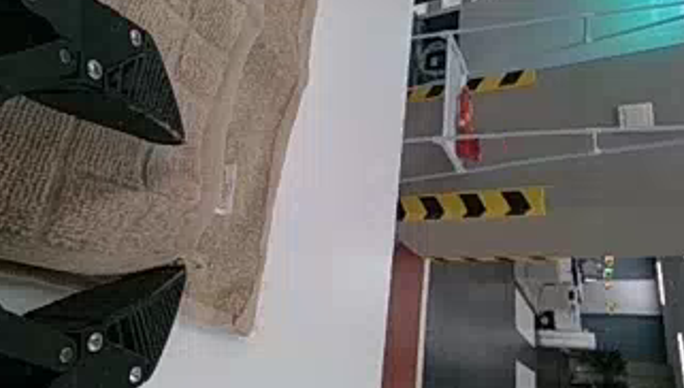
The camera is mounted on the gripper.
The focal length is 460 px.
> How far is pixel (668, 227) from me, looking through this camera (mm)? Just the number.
1955
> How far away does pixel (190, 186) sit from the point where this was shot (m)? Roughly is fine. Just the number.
0.21
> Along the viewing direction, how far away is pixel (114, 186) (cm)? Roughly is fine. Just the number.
18
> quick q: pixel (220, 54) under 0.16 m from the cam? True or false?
false
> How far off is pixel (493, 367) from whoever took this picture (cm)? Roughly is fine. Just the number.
462
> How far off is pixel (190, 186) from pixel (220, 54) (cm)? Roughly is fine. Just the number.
7
